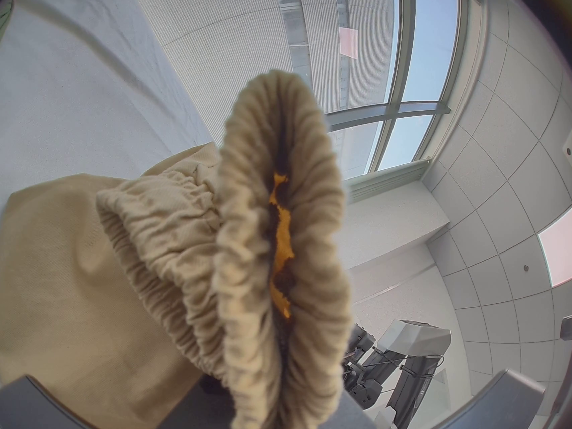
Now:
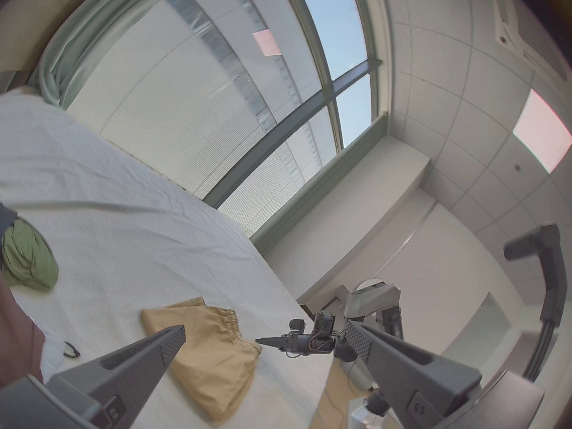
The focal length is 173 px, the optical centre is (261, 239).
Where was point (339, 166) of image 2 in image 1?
[364, 187]
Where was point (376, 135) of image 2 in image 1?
[411, 175]
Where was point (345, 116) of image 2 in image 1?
[393, 142]
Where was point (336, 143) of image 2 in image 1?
[372, 162]
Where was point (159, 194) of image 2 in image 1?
[178, 105]
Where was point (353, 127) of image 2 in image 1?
[393, 156]
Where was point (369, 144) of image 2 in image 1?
[401, 180]
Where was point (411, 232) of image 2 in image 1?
[400, 280]
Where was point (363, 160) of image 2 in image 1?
[388, 192]
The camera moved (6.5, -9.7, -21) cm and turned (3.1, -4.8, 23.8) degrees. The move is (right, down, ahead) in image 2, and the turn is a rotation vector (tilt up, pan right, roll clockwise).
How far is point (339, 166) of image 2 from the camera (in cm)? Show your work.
Same point in image 1: (364, 187)
Lens distortion: too large to triangulate
Depth: about 201.6 cm
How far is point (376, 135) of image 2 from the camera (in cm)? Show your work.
Same point in image 1: (411, 175)
Lens distortion: too large to triangulate
Depth: about 198.6 cm
